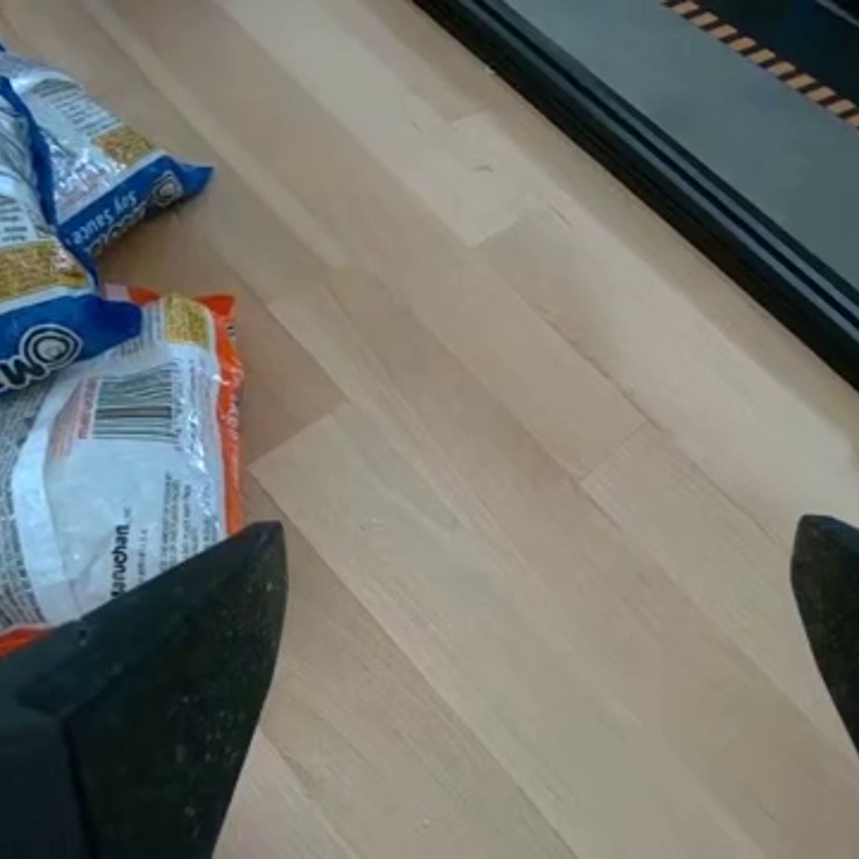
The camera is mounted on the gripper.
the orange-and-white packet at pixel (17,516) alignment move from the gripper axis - 12 cm left, 3 cm down.
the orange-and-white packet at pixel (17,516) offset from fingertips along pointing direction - 7 cm.
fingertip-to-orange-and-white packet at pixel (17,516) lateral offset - 12 cm left.
